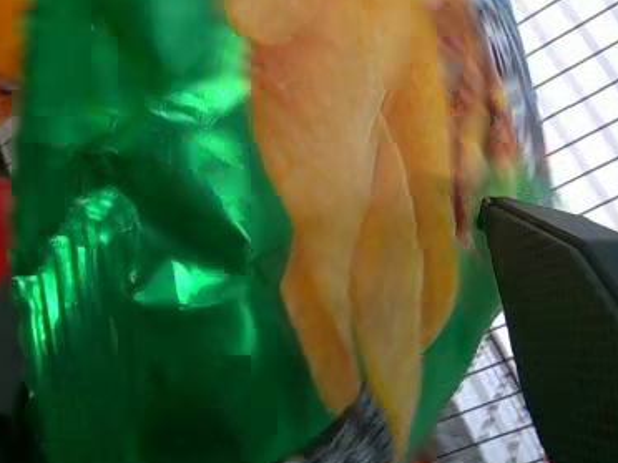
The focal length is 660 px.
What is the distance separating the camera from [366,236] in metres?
0.079

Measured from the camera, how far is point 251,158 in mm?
65

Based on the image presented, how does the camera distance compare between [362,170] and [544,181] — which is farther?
[544,181]

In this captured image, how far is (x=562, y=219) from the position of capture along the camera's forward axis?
0.092 metres

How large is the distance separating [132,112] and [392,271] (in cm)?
4.1

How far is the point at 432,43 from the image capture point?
10.4 cm

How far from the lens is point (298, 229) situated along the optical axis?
68mm

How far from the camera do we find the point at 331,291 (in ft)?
0.238

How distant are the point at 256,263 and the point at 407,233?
31 millimetres

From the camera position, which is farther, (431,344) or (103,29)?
(431,344)

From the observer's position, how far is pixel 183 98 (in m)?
0.062

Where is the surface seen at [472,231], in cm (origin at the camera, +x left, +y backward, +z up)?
(-2.7, -11.1, 0.0)

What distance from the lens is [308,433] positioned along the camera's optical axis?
69mm

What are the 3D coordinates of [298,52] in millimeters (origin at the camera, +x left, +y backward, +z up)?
(1, -72, 20)

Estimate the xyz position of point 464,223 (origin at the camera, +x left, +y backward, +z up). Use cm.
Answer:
(-2.5, -10.8, 0.2)

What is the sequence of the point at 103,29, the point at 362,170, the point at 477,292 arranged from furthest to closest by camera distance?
the point at 477,292
the point at 362,170
the point at 103,29

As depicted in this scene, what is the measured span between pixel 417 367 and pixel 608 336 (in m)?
0.027

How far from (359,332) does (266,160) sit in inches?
0.95

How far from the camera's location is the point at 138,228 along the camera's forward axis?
0.195ft

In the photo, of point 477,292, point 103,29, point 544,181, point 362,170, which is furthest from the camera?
point 544,181

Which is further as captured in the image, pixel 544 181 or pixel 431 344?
pixel 544 181
